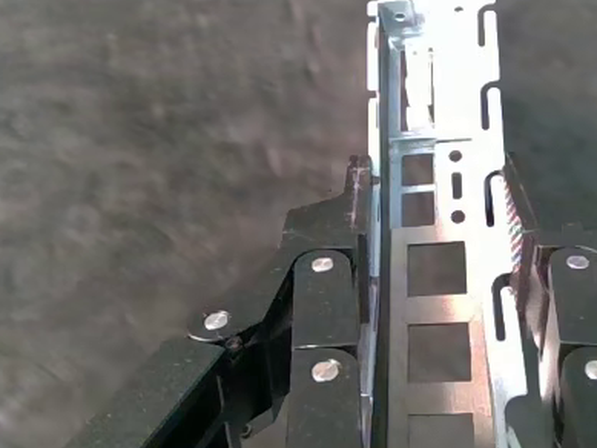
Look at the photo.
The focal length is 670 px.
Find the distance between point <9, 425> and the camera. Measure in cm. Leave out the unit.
15.3
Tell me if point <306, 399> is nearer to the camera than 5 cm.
No
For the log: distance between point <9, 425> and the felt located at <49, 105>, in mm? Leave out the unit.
73
